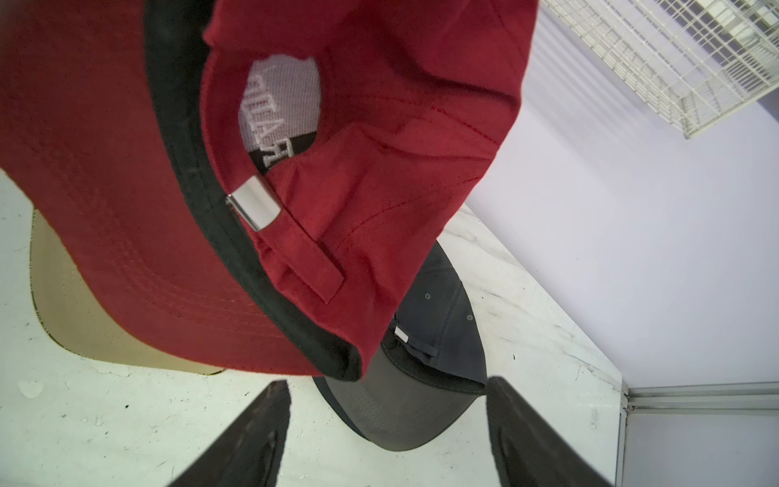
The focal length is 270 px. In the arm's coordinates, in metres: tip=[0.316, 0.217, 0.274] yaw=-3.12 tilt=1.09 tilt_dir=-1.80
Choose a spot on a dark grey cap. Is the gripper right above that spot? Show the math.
Dark grey cap: at (420, 405)
Where the gripper would land: (281, 413)
Offset right in the image ≈ 0.138 m
Offset up in the image ≈ 0.009 m
Image right, in the arm's axes = (cos(yaw), sin(yaw)) = (cos(-3.12), sin(-3.12)) = (-1.000, -0.022)
Image up, in the arm's axes = (-sin(yaw), cos(yaw)) = (0.022, -1.000)
Move = offset right × image right + offset up × image up = 0.138 × (-1.000, -0.022) + 0.009 × (0.022, -1.000) = (-0.138, -0.012) m
New position = tip + move = (0.316, 0.217) + (-0.138, -0.012) = (0.178, 0.205) m
Distance to move = √((-0.138)² + (-0.012)²) = 0.139 m
Lined up (within 0.02 m)? 0.139 ≥ 0.02, so no
